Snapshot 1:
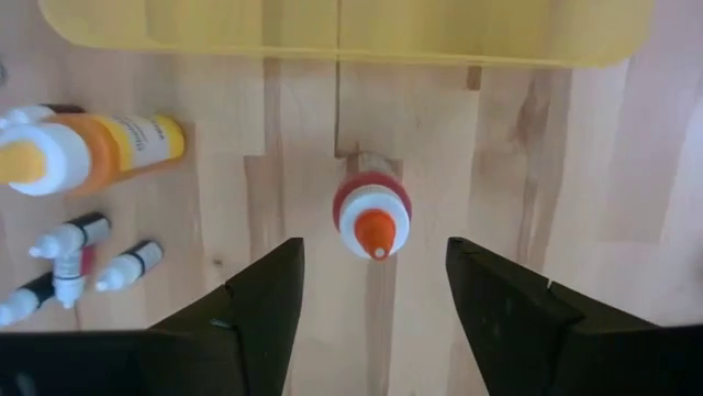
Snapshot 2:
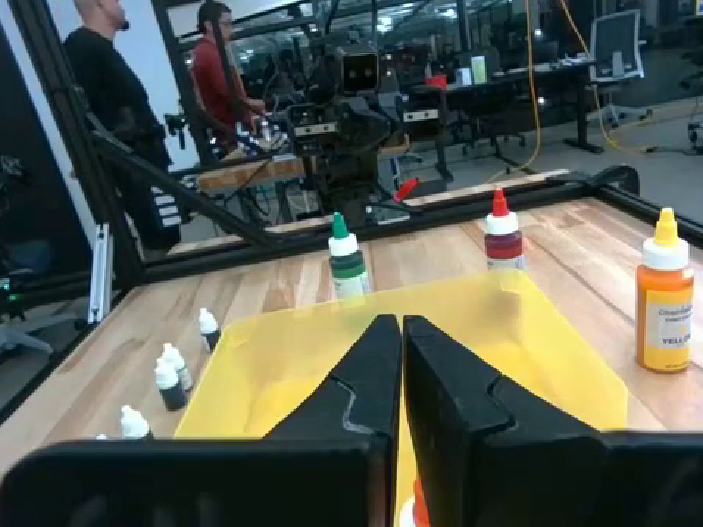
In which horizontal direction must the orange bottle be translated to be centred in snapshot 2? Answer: left
